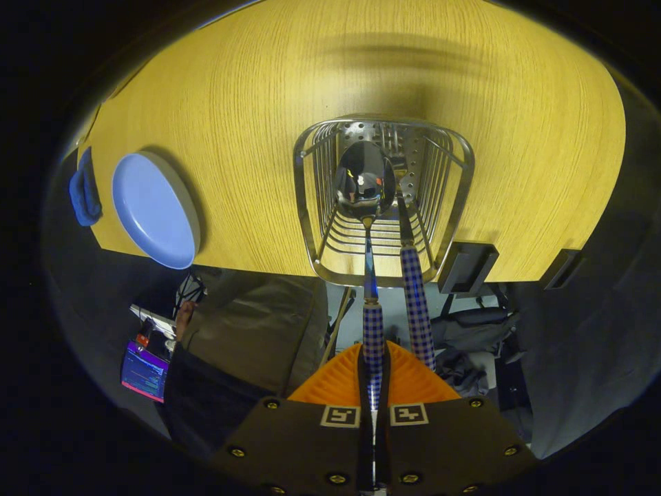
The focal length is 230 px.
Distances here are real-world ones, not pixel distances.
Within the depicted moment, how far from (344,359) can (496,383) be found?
41.25 inches

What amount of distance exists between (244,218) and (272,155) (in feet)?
0.308

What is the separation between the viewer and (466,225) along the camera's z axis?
0.204 meters

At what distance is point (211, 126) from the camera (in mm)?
178

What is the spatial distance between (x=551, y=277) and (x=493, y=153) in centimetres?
23.8

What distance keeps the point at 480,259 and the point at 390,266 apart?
112 mm

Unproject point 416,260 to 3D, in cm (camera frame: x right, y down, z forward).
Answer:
(4.8, 0.8, 12.2)

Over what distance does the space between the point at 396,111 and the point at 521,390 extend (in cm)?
110.1

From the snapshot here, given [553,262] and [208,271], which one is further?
[208,271]

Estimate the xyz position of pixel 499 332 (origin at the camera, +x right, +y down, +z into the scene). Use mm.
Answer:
(703, 418, 699)

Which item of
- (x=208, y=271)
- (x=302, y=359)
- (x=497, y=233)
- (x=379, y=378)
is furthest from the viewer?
(x=208, y=271)

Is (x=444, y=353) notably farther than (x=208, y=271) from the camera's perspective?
No

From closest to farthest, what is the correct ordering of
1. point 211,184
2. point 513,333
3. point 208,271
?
point 211,184
point 513,333
point 208,271

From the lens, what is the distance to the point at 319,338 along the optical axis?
1.452ft

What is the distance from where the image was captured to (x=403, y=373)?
3.55 inches

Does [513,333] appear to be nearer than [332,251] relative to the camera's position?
No

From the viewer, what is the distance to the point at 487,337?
0.723 metres

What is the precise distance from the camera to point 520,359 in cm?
55.8

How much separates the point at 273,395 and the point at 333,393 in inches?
11.24

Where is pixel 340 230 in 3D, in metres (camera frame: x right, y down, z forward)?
(0.010, -0.022, 0.247)

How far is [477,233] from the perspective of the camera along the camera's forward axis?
20.8 cm

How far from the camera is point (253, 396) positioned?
0.261 metres

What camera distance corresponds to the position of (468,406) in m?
0.049
